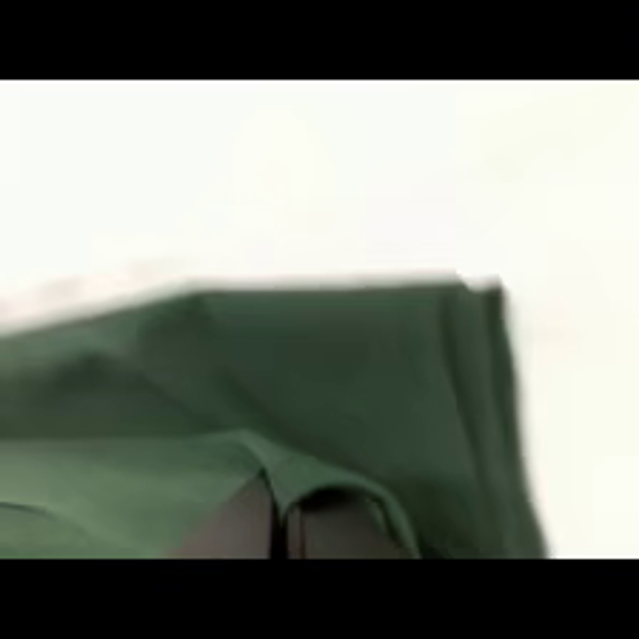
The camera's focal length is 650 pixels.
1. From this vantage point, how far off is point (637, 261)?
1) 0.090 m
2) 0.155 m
2) 0.155 m
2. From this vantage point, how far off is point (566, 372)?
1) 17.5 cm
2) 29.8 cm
1) 17.5 cm
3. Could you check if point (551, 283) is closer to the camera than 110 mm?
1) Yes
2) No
2) No
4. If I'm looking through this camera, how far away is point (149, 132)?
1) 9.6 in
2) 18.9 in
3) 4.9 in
1) 9.6 in
